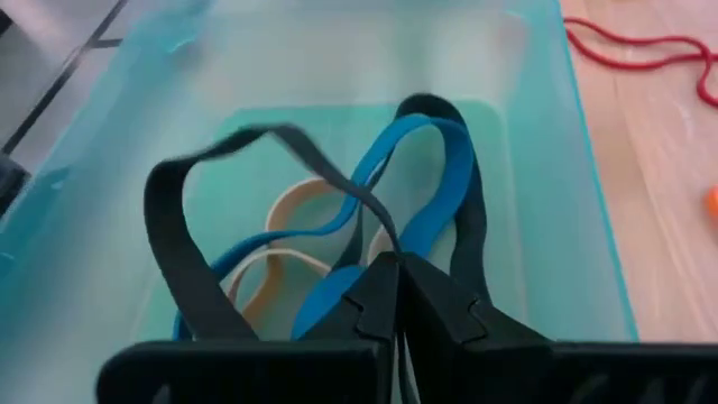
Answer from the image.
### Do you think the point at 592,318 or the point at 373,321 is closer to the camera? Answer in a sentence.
When the point at 592,318 and the point at 373,321 are compared by distance to the camera, the closer is the point at 373,321.

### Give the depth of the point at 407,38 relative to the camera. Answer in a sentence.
The camera sees the point at 407,38 at a depth of 18.7 centimeters.

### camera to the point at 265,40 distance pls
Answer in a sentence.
The point at 265,40 lies at roughly 18.7 centimeters from the camera.

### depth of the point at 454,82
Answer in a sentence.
From the viewpoint of this photo, the point at 454,82 is 20.2 centimeters away.

